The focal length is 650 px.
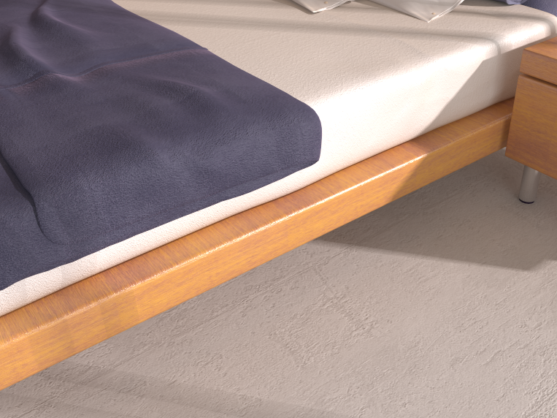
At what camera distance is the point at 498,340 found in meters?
1.77

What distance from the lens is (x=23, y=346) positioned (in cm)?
143

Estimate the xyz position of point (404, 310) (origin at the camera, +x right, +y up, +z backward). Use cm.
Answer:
(36, -29, -187)

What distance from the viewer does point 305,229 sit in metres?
1.82

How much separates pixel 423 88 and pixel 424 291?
0.61 meters

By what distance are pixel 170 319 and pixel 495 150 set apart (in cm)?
123

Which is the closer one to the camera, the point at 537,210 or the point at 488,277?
the point at 488,277

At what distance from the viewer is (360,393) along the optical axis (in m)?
1.64

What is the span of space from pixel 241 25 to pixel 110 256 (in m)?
1.09

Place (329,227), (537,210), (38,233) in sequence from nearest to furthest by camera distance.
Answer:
1. (38,233)
2. (329,227)
3. (537,210)

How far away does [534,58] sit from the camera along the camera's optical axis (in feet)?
6.51

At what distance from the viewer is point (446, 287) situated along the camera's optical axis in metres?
1.95

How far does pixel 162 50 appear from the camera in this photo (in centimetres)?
203

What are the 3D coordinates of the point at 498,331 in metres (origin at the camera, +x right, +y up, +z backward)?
(0.60, -0.34, -1.79)

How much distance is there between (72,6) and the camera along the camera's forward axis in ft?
7.96

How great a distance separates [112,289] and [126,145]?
34 cm

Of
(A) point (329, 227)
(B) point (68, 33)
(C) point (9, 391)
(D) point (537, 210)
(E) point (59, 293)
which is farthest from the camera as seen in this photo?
(D) point (537, 210)

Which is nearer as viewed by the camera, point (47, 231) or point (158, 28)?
point (47, 231)

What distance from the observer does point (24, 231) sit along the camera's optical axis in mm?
1356

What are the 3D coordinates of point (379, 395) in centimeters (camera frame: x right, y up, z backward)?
(25, -46, -163)

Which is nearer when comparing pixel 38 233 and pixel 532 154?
pixel 38 233

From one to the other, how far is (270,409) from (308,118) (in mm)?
740

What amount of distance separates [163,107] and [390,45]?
0.81 metres
